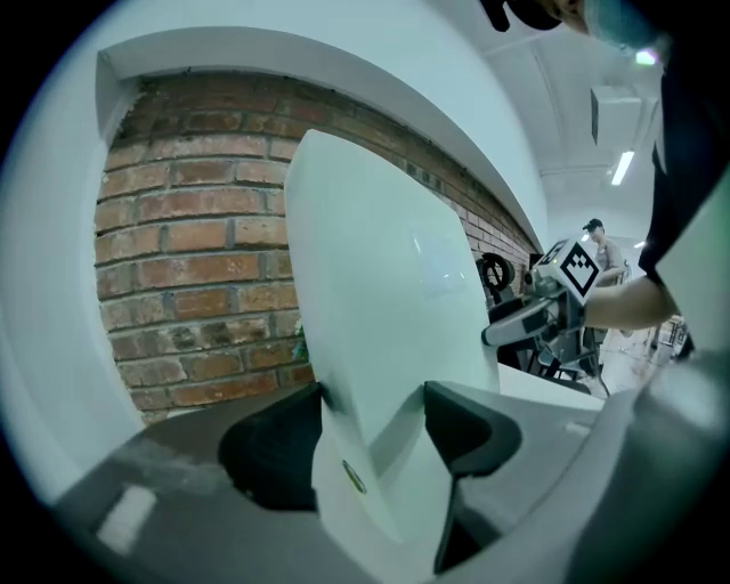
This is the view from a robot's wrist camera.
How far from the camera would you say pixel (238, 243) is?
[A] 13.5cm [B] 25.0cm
B
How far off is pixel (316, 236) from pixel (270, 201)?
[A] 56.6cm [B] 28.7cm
B
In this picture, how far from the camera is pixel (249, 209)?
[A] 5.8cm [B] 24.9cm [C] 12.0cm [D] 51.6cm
B
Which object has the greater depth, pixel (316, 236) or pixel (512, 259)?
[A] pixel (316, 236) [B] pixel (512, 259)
B
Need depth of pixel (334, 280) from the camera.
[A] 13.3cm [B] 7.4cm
B
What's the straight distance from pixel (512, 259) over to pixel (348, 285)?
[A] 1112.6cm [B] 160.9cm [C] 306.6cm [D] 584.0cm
B
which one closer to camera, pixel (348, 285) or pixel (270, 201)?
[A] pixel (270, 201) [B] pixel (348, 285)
B
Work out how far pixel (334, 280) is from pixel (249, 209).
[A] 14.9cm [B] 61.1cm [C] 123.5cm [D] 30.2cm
D
